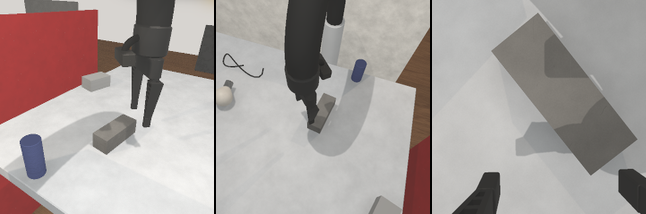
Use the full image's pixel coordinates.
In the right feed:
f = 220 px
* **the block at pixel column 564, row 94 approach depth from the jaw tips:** 29 mm.
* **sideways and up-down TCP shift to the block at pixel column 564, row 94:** 8 mm to the right and 55 mm up.
